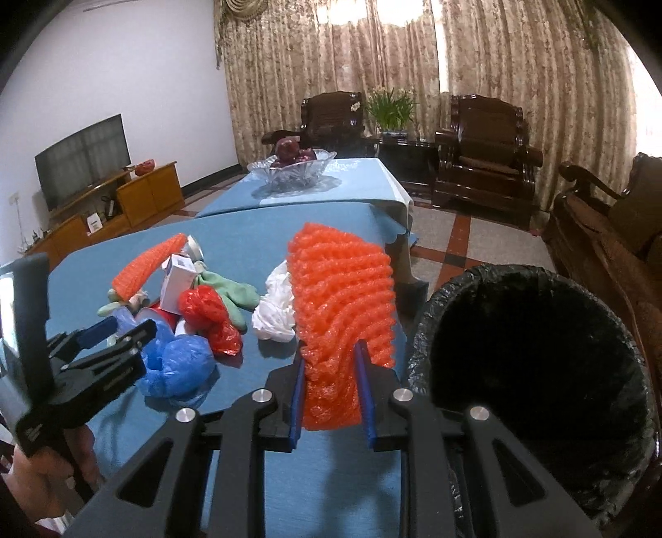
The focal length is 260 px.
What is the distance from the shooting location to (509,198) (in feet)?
4.674

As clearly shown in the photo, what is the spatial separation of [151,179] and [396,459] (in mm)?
3112

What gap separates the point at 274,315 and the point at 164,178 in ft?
9.855

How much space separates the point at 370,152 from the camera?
6.931 feet

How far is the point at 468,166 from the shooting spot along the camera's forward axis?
59.73 inches

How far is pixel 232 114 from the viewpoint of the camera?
3.077 metres

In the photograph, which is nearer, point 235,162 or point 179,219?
point 179,219

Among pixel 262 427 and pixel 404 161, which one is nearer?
pixel 262 427

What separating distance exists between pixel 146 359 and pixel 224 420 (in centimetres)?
19.9

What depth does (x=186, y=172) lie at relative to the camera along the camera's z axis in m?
2.852

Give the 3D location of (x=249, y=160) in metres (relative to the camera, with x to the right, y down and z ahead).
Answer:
(-1.270, -1.869, 3.471)

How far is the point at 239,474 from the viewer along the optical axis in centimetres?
4.4

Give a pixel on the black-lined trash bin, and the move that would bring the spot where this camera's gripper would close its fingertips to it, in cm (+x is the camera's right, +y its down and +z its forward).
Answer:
[421,331], offset (7.9, 0.8, 8.5)

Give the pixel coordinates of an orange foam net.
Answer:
(341,306)

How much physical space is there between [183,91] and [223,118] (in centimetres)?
84.6

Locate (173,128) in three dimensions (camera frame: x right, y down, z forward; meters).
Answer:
(-2.089, -2.020, 2.398)

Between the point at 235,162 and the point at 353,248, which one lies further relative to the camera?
the point at 235,162

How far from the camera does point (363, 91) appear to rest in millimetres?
2132

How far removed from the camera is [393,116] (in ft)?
5.667
